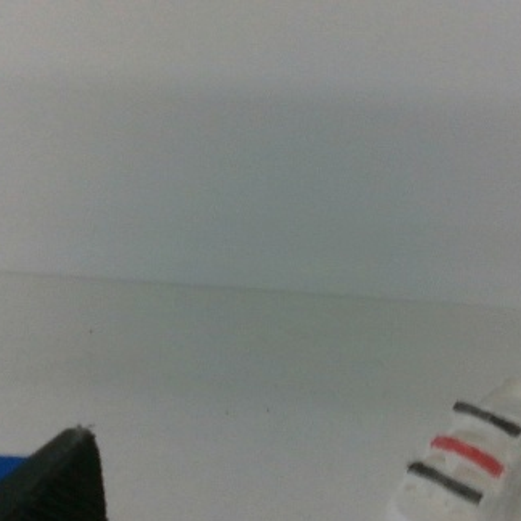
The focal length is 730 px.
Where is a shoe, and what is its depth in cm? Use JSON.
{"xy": [465, 473], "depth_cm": 38.8}
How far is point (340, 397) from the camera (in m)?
0.502
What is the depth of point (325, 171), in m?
0.615
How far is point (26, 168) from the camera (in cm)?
62.5
